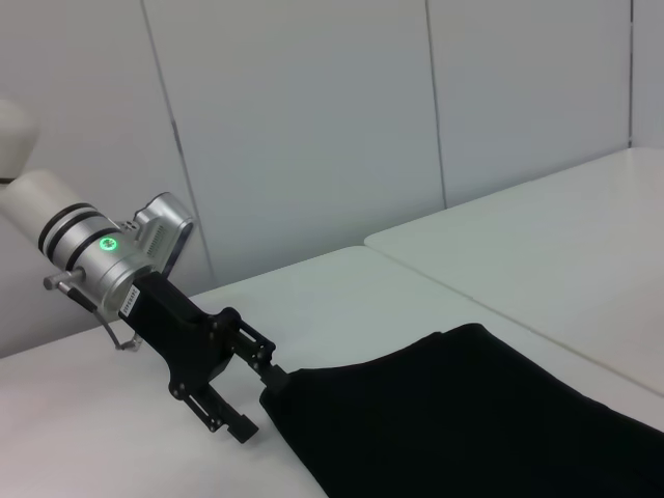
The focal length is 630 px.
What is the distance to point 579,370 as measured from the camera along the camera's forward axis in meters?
0.555

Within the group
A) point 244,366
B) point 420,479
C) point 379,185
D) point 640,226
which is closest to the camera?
point 420,479

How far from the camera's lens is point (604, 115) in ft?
3.680

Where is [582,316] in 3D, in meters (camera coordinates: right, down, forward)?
(0.247, 0.068, 0.640)

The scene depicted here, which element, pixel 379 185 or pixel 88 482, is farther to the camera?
pixel 379 185

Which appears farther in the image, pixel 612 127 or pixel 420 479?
pixel 612 127

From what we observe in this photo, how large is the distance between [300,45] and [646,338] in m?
0.574

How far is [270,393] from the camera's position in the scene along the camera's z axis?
58.4 centimetres

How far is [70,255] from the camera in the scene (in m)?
0.520

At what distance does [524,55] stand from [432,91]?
17.2 centimetres

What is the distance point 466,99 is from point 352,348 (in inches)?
20.56

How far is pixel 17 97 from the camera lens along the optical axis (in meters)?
0.766

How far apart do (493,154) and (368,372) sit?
59.2cm

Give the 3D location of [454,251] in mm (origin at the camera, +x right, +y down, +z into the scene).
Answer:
(159, 2, 857)

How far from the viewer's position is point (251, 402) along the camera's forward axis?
0.594 meters

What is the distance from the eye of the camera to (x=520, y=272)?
2.501 ft

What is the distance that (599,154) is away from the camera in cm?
114.8
